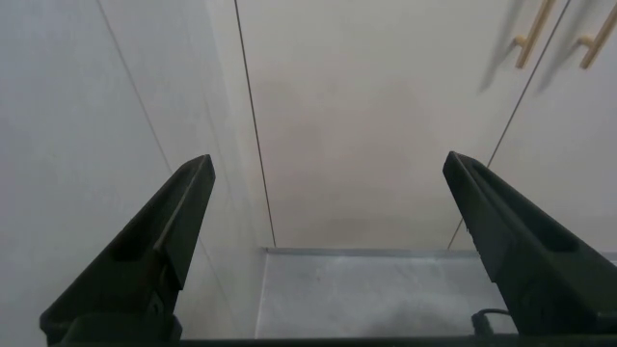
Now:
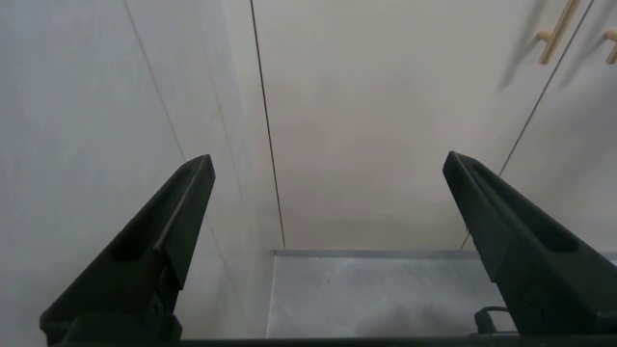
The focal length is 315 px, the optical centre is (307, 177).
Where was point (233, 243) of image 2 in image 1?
[220, 240]
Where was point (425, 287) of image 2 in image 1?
[415, 286]
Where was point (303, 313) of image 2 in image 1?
[293, 311]
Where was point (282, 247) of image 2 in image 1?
[273, 245]
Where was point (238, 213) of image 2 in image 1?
[226, 212]
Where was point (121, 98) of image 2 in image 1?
[100, 101]
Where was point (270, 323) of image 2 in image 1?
[261, 321]
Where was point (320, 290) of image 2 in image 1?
[311, 289]
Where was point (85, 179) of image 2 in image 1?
[62, 175]
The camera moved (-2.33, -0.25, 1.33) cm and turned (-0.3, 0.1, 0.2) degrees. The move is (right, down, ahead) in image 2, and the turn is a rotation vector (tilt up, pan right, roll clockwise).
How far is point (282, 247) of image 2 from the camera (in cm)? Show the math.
Same point in image 1: (273, 245)
Lens distortion: small
With the camera's turn undone = (273, 245) rotated by (0.3, -0.1, -0.2) degrees = (273, 243)
Disparity in x = 273 - 282 = -9 px, too small to triangulate
Depth ~ 78.9 cm
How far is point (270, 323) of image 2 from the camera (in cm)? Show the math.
Same point in image 1: (261, 321)
Lens distortion: small
With the camera's turn undone = (261, 321) rotated by (0.3, -0.1, -0.2) degrees = (261, 319)
Disparity in x = 261 - 270 = -9 px, too small to triangulate
Depth ~ 72.9 cm
